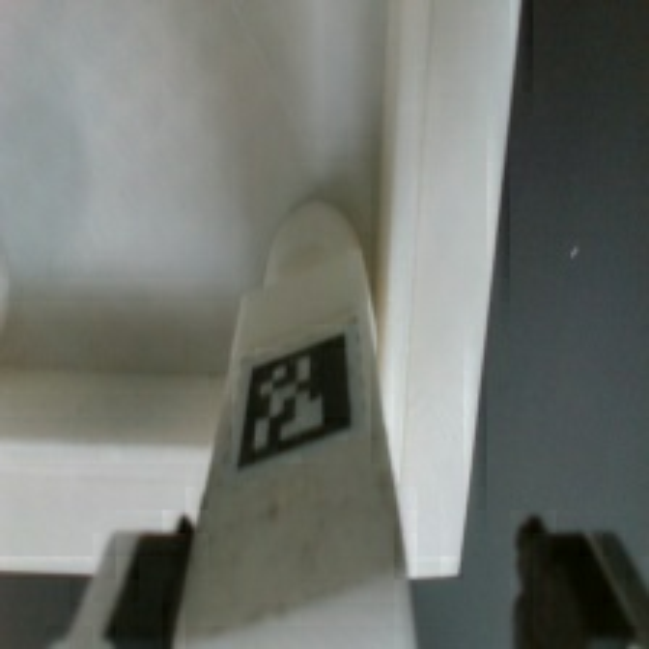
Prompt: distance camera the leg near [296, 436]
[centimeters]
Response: 8.3 cm

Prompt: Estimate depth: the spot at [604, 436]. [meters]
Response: 0.171 m

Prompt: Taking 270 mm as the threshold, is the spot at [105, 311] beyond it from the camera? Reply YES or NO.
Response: NO

